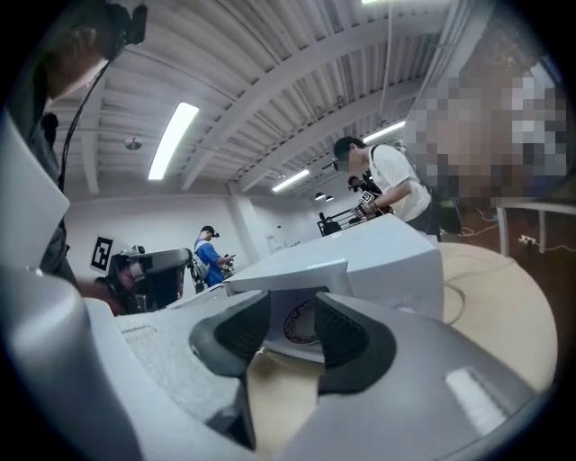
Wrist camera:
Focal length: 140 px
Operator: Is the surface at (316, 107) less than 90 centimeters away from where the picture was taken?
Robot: No
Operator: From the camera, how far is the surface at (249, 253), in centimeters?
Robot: Around 343.7 centimeters
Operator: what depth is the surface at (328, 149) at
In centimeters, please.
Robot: Around 374.9 centimeters
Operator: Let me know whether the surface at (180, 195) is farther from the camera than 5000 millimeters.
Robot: No
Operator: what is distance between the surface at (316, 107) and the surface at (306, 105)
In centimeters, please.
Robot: Around 23.7 centimeters
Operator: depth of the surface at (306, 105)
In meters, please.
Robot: Around 1.879 meters
